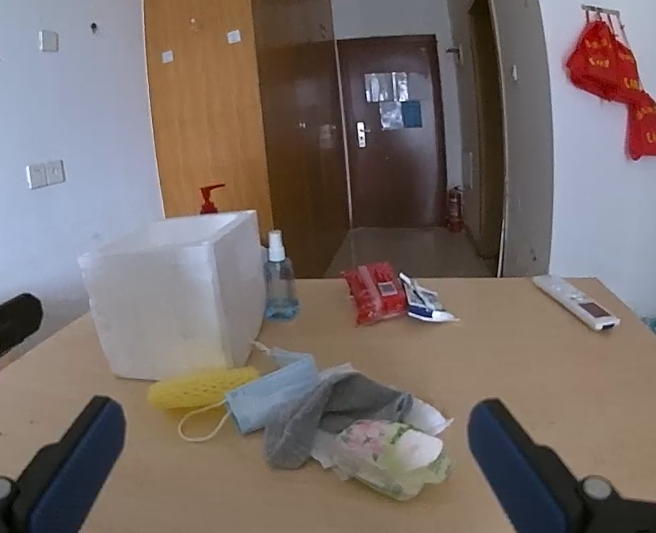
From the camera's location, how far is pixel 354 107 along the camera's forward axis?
3.961 m

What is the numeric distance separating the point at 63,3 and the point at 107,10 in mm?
285

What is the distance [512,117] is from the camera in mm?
2010

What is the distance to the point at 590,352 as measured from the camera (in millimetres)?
423

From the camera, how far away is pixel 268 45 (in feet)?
5.947

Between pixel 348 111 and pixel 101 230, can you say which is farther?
pixel 348 111

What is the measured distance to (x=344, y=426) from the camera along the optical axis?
32.8cm

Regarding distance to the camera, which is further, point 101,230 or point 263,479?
point 101,230

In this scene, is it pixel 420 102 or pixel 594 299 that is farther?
pixel 420 102

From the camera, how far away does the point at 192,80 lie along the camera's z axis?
1.738 m

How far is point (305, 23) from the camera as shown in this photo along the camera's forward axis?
2.531 meters

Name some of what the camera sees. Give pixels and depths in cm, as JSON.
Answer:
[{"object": "blue face mask", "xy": [275, 395], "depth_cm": 36.5}, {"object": "small tube", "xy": [423, 305], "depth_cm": 54.5}, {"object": "wooden table", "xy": [530, 382], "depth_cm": 38.6}, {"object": "red packet", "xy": [376, 293], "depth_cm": 56.1}, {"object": "spray bottle", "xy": [280, 278], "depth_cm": 57.4}, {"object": "floral tissue pack", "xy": [392, 459], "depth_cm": 26.8}]

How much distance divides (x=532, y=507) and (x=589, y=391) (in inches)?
14.59

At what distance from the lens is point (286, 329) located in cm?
55.7

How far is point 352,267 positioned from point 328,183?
682mm

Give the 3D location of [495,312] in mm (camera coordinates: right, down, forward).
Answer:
(242, 64, 556)

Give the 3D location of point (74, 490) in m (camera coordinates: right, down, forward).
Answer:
(-0.056, 0.050, 0.069)

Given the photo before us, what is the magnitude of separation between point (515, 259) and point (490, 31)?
168.7 centimetres
